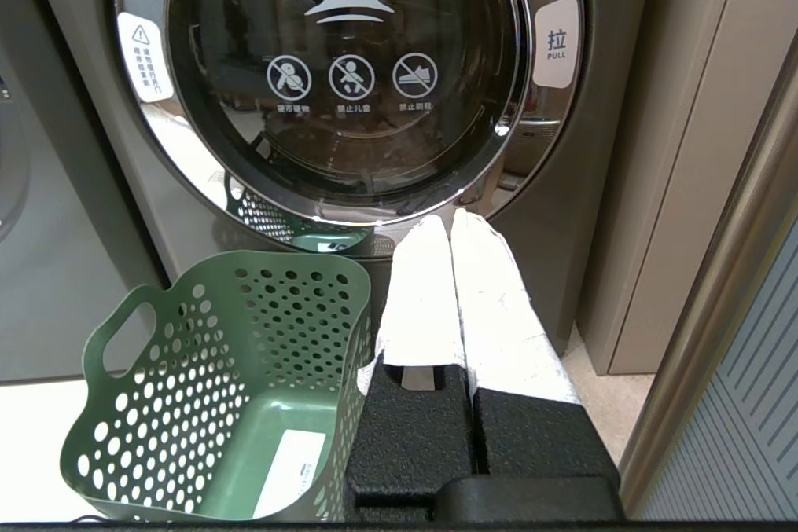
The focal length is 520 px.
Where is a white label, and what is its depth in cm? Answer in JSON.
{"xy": [137, 30], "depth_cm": 56.6}
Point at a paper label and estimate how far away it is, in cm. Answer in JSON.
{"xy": [557, 18], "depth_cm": 55.8}
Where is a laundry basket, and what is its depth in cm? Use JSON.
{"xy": [211, 436], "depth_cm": 78.1}
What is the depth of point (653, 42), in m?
0.62
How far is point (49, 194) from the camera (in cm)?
72.8
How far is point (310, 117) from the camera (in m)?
0.63
